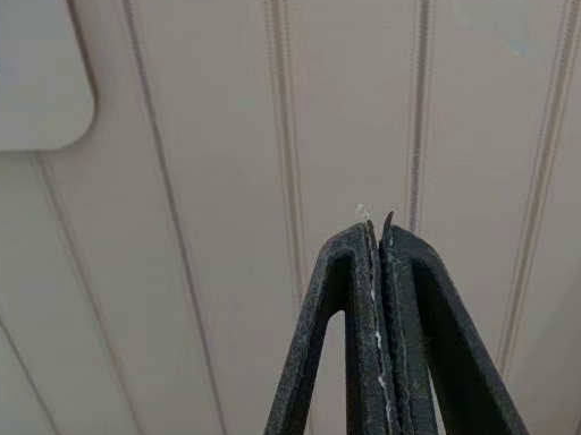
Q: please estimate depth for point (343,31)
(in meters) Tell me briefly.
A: Looking through the camera, point (343,31) is about 0.648 meters away.
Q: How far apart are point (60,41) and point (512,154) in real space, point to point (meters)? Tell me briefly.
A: The straight-line distance between point (60,41) and point (512,154) is 0.428 meters.
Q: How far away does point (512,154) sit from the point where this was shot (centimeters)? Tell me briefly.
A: From the viewpoint of this photo, point (512,154) is 72.4 centimeters away.
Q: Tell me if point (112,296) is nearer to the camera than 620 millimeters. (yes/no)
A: No.
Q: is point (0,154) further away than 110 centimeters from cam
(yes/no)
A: No.
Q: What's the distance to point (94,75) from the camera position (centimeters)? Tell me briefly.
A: Point (94,75) appears at a camera distance of 67.7 centimeters.
